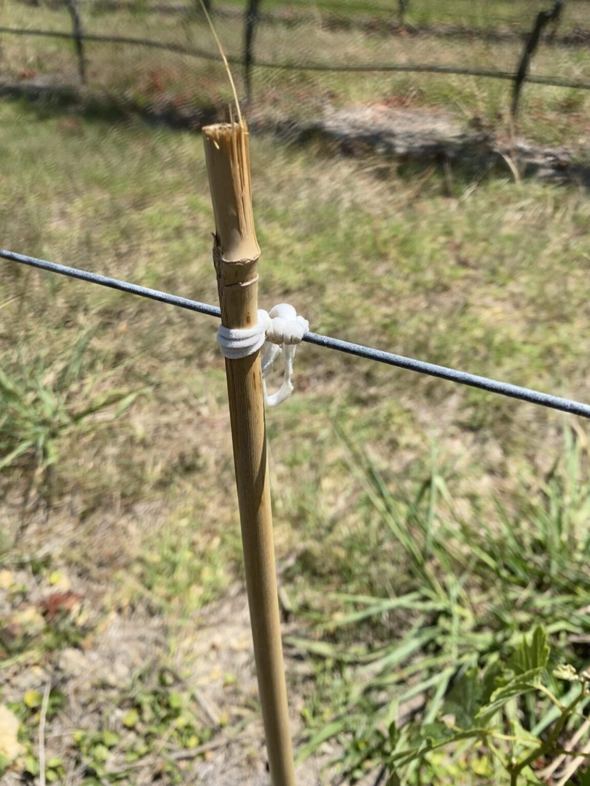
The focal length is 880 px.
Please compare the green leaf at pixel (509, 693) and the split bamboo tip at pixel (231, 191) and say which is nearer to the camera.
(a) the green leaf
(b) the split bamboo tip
b
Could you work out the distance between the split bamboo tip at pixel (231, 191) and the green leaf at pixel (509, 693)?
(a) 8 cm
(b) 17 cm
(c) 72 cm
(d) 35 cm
d
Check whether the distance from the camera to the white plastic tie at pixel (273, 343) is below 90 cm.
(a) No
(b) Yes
b
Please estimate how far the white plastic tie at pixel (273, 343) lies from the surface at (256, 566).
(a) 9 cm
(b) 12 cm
b
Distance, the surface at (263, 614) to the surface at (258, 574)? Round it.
3 cm
